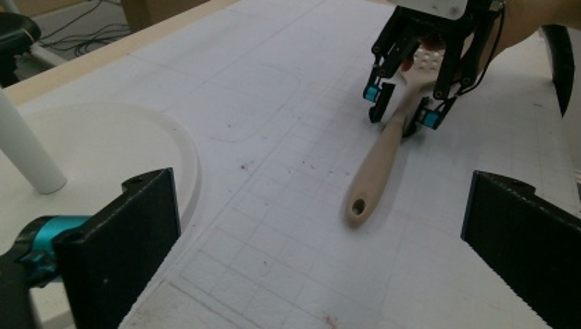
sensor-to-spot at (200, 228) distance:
211 millimetres
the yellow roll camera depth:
Not in view
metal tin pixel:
No metal tin in view
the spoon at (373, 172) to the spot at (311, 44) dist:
276 millimetres
